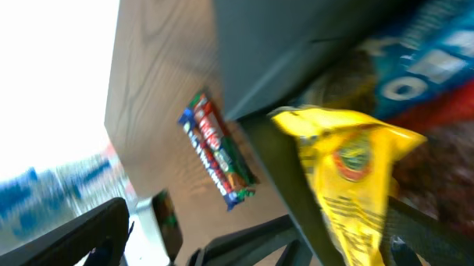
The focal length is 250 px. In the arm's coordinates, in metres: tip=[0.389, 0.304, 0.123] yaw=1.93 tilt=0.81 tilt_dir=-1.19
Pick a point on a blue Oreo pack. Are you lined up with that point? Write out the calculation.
Blue Oreo pack: at (431, 51)
Spot straight below the gripper: (383, 119)
Offset right in the image ≈ 0.024 m
Offset up in the image ≈ 0.054 m
Image right, in the arm's axes = (cos(yaw), sin(yaw)) = (cos(1.93), sin(1.93)) = (-0.352, 0.936)
Image up, in the arm's axes = (-sin(yaw), cos(yaw)) = (-0.936, -0.352)
Move = offset right × image right + offset up × image up = 0.024 × (-0.352, 0.936) + 0.054 × (-0.936, -0.352) = (-0.059, 0.003) m
New position = tip + move = (0.389, 0.304) + (-0.059, 0.003) = (0.330, 0.307) m
Distance to move = √((-0.059)² + 0.003²) = 0.059 m
Lined up (within 0.02 m)? 0.059 ≥ 0.02, so no
